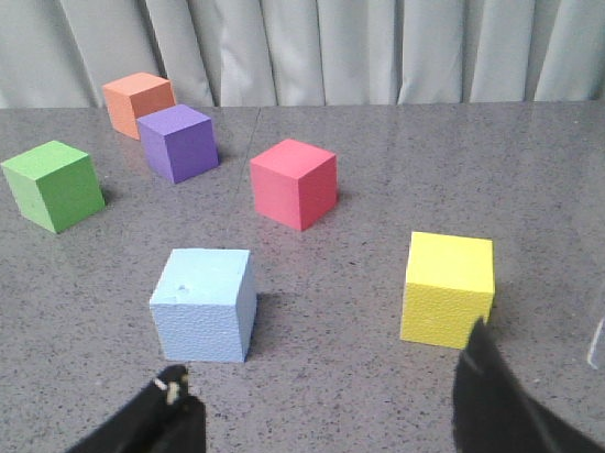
(1) Is the yellow cube positioned less than 10 centimetres from the arm's fingertips? Return a boolean.
Solution: false
